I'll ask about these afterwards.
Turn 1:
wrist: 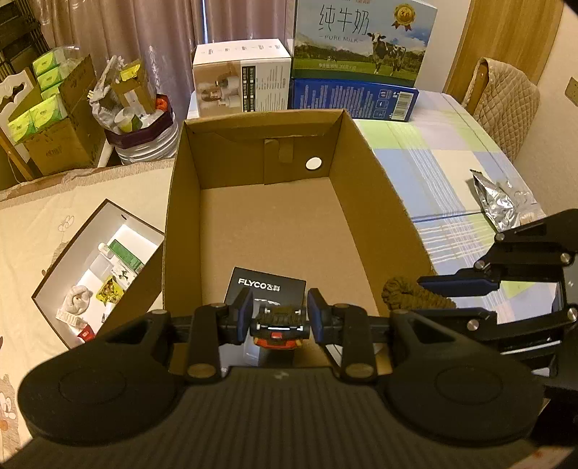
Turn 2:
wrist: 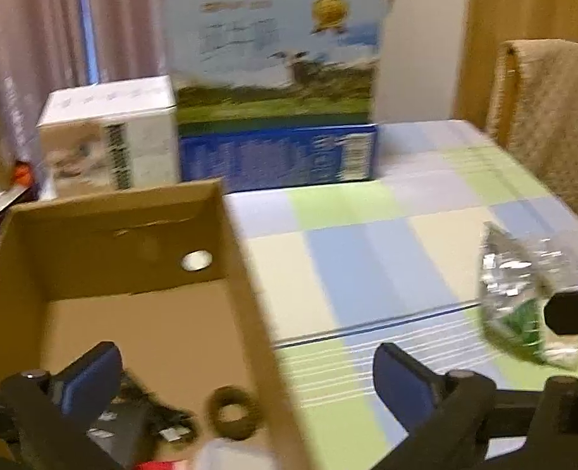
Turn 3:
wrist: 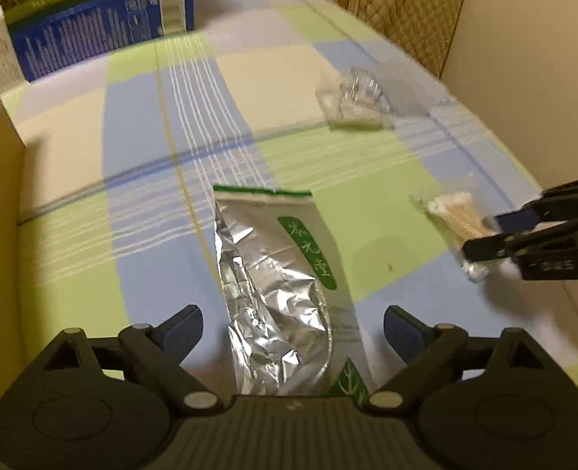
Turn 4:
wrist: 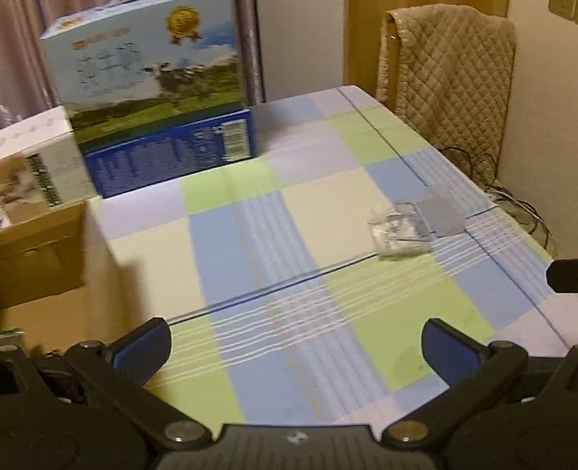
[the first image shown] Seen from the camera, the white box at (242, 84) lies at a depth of 45 cm.
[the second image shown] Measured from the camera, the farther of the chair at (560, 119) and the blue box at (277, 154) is the chair.
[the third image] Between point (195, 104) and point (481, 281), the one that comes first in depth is point (481, 281).
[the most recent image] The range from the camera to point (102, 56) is 44 cm.
